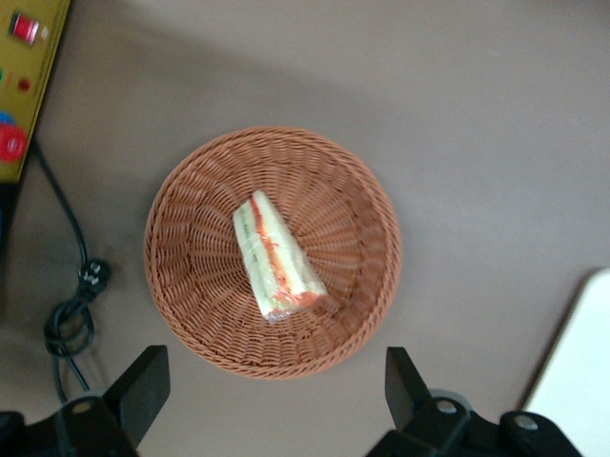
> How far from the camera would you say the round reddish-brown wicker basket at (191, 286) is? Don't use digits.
Eighteen inches
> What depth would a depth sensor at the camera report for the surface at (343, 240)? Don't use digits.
Eighteen inches
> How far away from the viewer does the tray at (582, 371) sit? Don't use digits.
Nineteen inches
